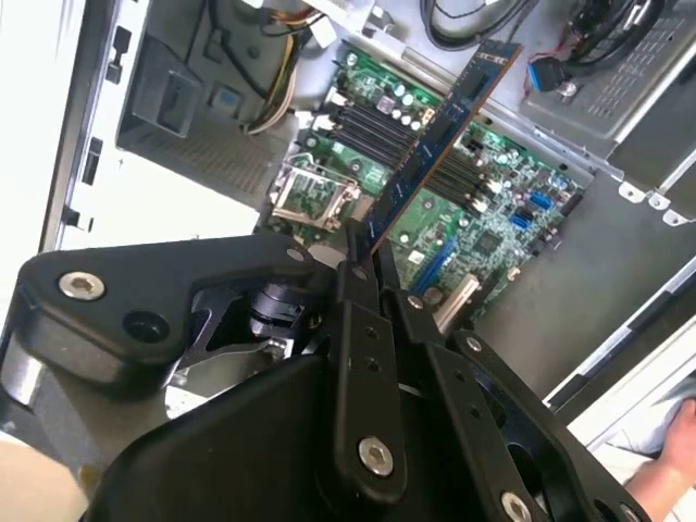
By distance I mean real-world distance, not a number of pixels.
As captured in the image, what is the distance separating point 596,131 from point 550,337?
0.177 meters

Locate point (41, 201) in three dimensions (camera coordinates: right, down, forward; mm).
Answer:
(-158, -30, 220)

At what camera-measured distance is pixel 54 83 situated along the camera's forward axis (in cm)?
19.3

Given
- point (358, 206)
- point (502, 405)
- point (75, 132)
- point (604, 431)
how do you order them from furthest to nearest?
point (604, 431)
point (358, 206)
point (75, 132)
point (502, 405)

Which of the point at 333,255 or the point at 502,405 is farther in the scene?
the point at 333,255

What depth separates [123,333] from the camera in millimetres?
66

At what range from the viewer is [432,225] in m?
0.402

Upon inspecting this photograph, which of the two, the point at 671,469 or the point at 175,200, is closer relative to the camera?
the point at 175,200

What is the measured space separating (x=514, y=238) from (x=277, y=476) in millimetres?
391

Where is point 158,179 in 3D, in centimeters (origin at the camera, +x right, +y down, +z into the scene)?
(-10.2, -4.3, 23.0)

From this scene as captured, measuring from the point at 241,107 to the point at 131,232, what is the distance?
0.162m

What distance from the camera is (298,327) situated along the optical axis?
11.1cm

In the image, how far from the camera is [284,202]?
0.385 meters

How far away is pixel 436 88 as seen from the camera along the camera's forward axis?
1.153 feet

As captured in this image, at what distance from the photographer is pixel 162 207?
0.779 feet

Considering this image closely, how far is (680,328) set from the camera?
0.263 metres

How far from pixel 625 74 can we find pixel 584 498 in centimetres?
25.8

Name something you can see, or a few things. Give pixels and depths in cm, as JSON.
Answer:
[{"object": "ram", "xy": [442, 141], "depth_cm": 13.3}]
